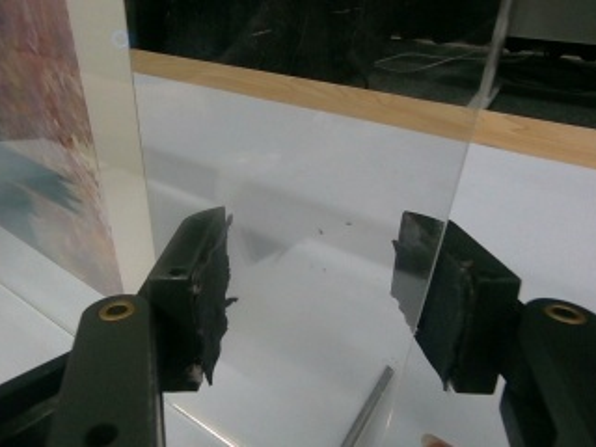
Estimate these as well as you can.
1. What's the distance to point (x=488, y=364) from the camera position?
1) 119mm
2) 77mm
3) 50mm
2
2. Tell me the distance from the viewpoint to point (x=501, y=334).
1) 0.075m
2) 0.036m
1
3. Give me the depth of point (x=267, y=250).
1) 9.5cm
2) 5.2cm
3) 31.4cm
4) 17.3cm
1
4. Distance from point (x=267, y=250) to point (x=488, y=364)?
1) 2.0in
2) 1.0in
1
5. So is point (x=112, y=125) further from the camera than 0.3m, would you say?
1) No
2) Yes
1
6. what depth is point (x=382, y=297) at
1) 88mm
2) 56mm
1
